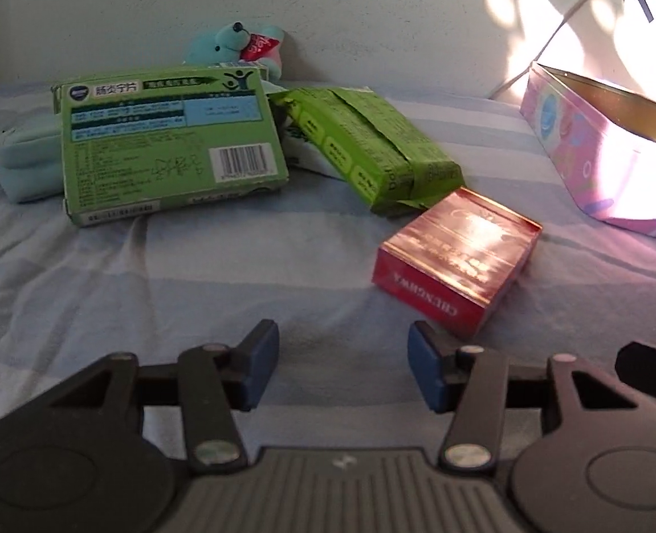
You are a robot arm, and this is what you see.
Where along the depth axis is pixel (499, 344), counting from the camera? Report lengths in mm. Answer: It's roughly 176 millimeters from the lens.
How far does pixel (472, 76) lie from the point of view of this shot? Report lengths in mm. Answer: Close to 491 millimeters.
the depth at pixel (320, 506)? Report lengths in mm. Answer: 54 millimeters or so.
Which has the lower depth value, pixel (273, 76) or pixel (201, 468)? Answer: It looks like pixel (201, 468) is nearer.
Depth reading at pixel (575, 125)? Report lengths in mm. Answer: Estimated at 298 millimeters.
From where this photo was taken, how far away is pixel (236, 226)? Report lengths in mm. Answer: I'd estimate 223 millimeters.
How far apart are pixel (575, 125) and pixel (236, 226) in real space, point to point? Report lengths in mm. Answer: ~283 millimeters
